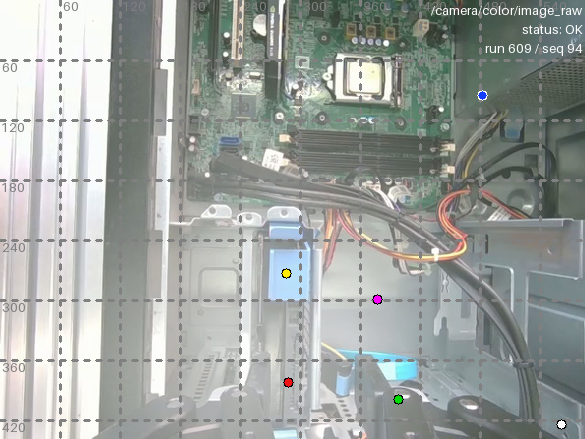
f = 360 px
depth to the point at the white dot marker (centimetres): 21.4
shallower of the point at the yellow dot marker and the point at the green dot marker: point at the green dot marker
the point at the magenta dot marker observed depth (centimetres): 35.4
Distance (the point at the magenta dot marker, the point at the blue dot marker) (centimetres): 20.8
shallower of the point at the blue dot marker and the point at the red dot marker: point at the red dot marker
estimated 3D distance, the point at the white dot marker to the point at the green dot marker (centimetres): 18.8
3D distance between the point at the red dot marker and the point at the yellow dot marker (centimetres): 5.9
